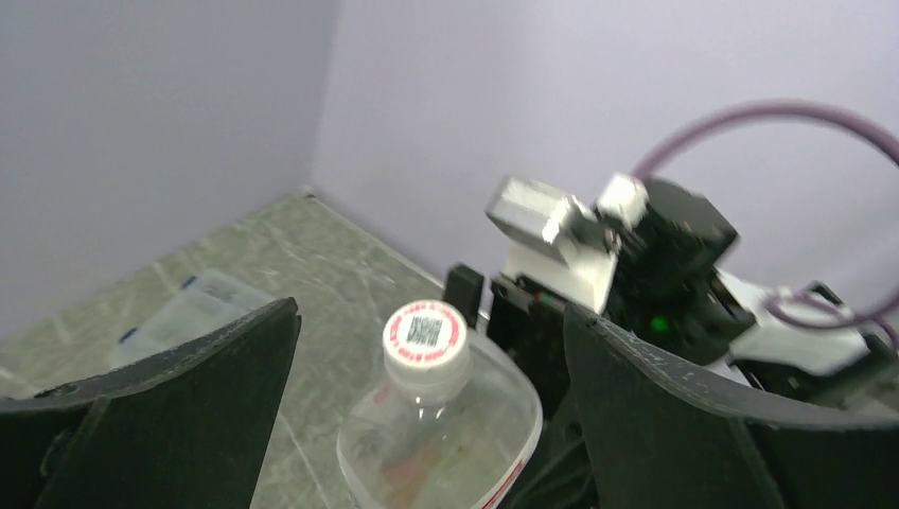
[request] Distance between end-effector fingertips and the whitish round cap at pixel [425, 329]? (Unit: mm)
[reply] 10
